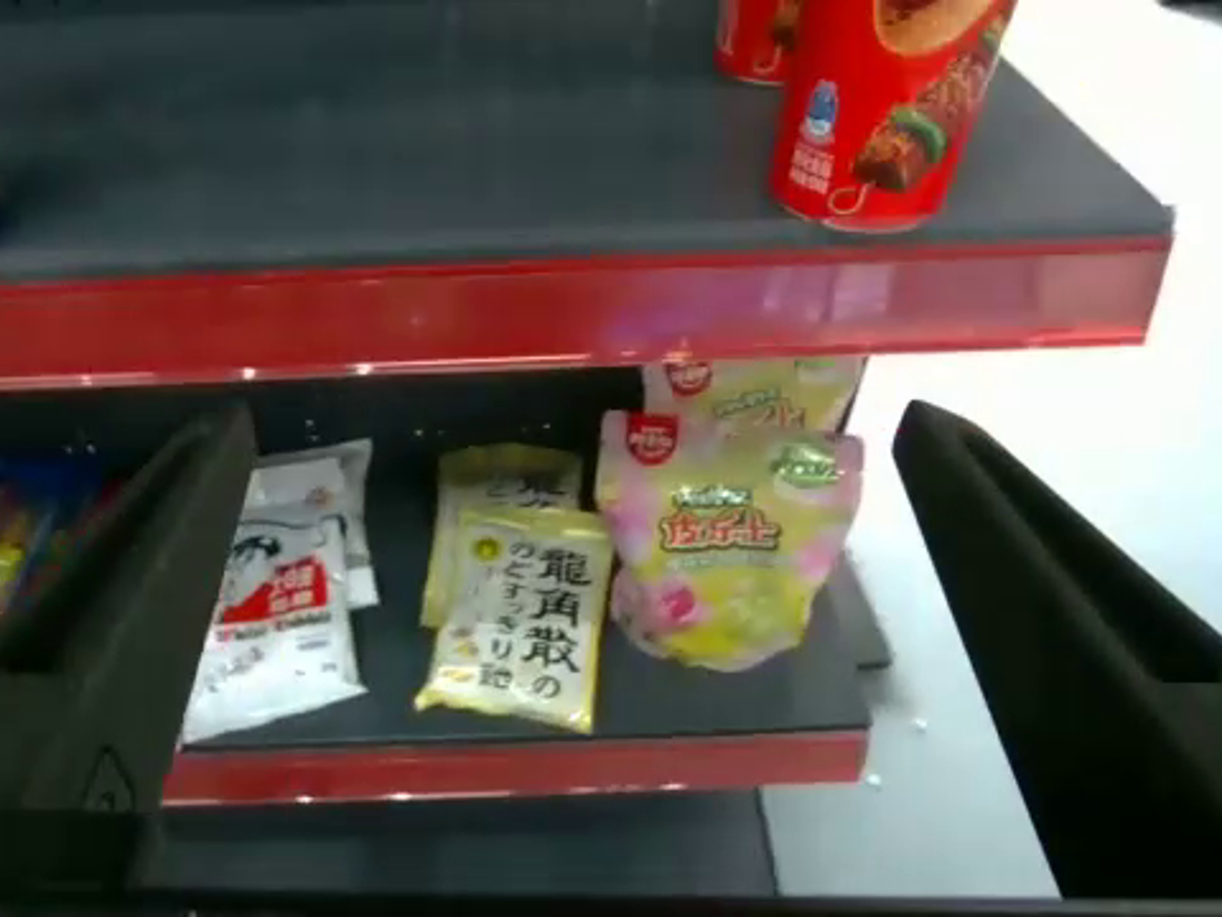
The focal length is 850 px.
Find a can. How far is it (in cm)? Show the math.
Location: (897, 54)
Opposite edges: (794, 90), (971, 124)
Size in pixels = sqrt((971 - 794)**2 + (124 - 90)**2) = 180 px
True size ~ 5.8 cm
Distance from the camera = focal length * true size / size in pixels = 850 * 5.8 / 180 = 27.4 cm
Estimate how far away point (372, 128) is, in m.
0.391
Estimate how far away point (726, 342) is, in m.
0.315
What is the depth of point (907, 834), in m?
1.140
